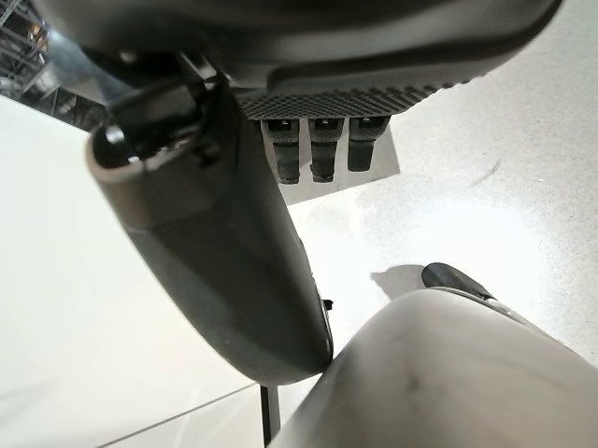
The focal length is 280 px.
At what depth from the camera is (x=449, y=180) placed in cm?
59.9

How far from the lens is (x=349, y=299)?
25.18 inches

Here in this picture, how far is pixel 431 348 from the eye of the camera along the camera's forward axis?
0.10 m

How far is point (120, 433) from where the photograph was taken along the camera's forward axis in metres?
0.39

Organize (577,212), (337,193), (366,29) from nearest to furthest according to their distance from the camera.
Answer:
(366,29) < (577,212) < (337,193)

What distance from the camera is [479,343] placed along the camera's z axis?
107mm

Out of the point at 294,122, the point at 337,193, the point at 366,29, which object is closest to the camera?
the point at 366,29

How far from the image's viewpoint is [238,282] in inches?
2.61

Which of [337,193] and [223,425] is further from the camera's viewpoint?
[337,193]

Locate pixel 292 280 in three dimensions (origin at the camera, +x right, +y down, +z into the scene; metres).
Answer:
(-0.002, 0.013, 0.073)

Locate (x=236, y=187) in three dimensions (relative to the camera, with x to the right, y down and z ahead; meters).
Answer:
(-0.013, -0.009, 0.058)

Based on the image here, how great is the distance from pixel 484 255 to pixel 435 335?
54.0 cm

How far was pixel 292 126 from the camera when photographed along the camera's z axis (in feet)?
0.38

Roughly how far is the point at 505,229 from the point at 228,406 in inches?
25.17

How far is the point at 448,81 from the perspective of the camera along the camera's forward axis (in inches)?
2.47

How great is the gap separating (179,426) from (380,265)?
47.9 cm

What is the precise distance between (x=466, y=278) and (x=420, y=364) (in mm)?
539

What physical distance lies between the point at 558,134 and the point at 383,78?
2.232ft

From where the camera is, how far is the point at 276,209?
0.07 m

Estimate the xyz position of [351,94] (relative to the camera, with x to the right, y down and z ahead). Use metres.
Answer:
(0.013, -0.034, 0.072)

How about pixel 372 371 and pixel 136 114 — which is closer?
pixel 136 114

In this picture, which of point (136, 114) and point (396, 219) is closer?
point (136, 114)

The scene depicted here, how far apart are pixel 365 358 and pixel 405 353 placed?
1.3 cm
